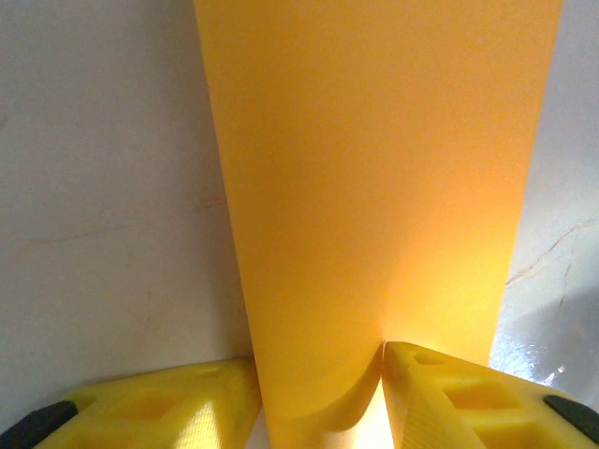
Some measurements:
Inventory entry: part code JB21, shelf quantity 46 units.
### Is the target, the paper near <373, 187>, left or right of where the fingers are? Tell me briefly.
Right, no doubt.

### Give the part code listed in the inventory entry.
The part code listed is JB21.

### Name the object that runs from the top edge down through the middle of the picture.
A sheet of orange paper

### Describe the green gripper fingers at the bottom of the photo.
The gripper fingers are actually yellow, not green, and have dark parts near the bottom corners.

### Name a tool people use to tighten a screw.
A screwdriver

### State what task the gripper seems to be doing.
Gripping or folding a sheet

